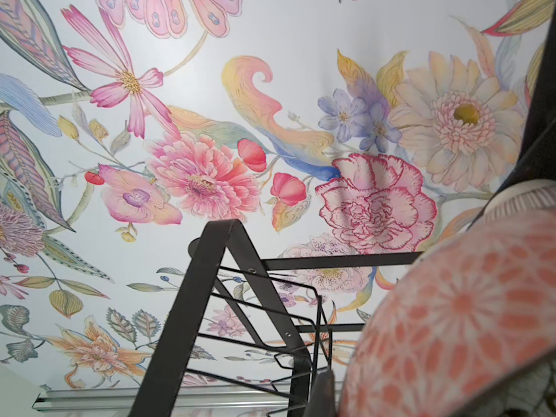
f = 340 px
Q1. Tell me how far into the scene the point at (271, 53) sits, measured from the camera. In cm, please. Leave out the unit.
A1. 27.9

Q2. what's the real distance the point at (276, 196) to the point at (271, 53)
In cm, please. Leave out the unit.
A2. 14.9

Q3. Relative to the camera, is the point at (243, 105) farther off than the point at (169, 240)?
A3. Nope.

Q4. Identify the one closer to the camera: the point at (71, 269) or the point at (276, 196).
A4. point at (276, 196)

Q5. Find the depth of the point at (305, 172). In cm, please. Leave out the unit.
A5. 35.4

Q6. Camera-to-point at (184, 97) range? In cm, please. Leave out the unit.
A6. 32.3

